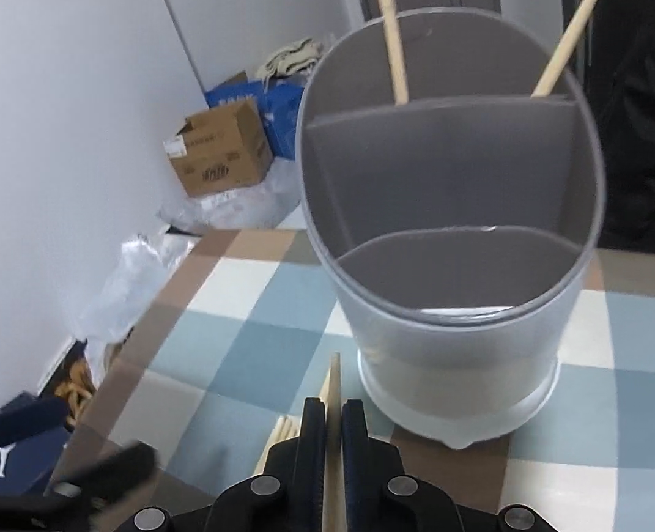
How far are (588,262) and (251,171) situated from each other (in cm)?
104.6

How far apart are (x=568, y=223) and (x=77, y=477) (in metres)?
0.21

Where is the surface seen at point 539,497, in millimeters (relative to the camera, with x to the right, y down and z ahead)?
(103, 108, 135)

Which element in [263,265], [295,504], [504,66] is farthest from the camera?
[263,265]

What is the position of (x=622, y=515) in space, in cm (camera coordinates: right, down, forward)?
(14.6, 11.5, 10.9)

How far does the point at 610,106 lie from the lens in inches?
10.46

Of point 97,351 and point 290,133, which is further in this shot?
point 290,133

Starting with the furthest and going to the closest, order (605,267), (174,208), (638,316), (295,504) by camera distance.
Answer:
1. (174,208)
2. (605,267)
3. (638,316)
4. (295,504)

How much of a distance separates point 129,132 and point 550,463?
1.19 meters

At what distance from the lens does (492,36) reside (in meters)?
0.13

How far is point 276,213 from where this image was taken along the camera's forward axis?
1.10 metres

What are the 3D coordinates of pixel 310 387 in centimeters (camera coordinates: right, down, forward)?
(-1.0, 7.3, 21.9)

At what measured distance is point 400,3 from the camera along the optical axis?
6.246 feet

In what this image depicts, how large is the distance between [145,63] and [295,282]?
108.2cm

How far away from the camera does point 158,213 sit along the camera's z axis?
111.3cm

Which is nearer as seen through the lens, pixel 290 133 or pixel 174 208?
pixel 174 208

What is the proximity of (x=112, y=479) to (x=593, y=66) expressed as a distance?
22.41 inches

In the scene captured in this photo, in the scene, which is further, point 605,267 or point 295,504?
point 605,267

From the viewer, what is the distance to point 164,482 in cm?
18.7

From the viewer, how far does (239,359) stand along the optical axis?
248 millimetres

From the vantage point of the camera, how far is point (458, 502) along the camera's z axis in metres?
0.15

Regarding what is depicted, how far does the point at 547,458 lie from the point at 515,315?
109 millimetres

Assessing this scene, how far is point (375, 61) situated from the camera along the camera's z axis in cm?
14.8
